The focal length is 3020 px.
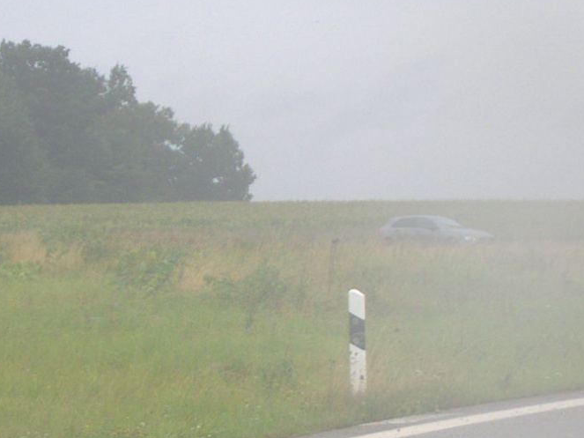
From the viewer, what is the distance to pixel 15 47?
689 inches

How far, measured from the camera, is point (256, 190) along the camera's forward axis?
691 inches

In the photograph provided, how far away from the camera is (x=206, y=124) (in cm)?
1769

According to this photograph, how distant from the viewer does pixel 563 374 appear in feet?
92.6

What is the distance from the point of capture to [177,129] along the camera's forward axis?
1756 centimetres
